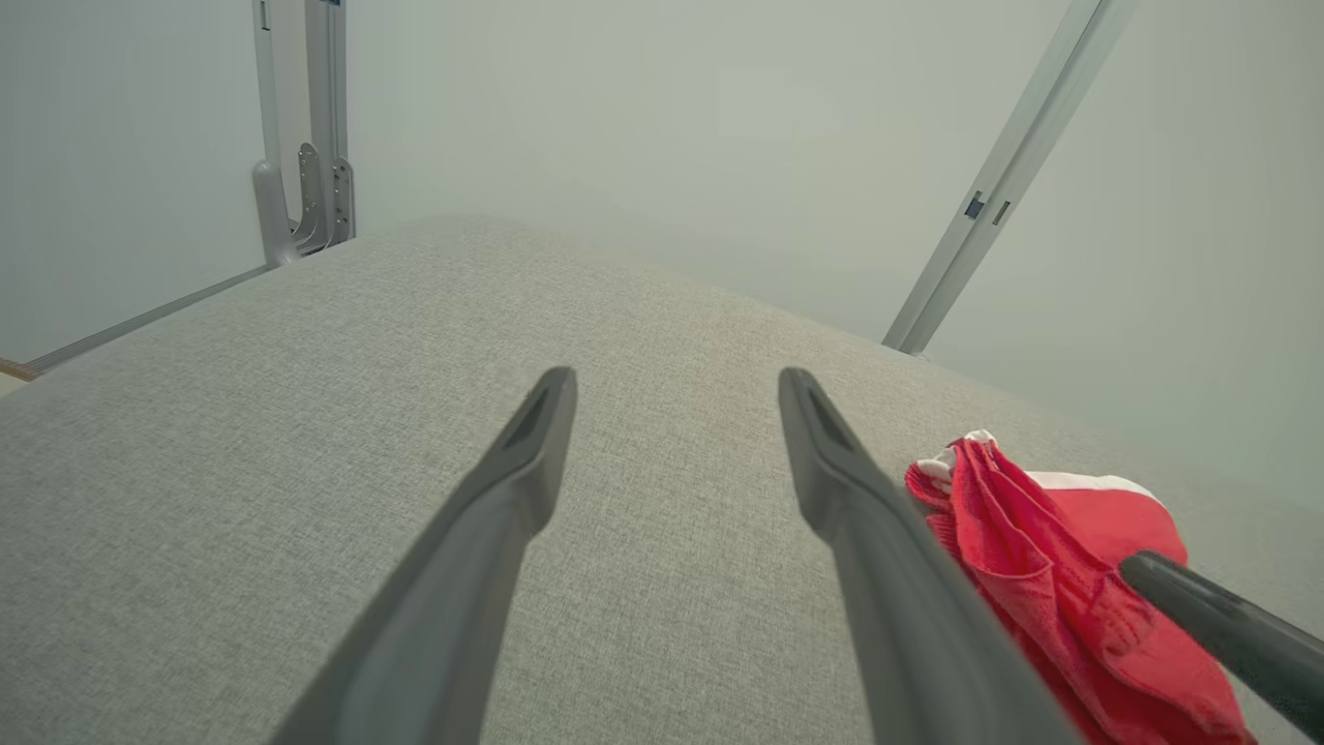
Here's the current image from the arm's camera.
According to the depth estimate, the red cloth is 8.4 inches from the camera.
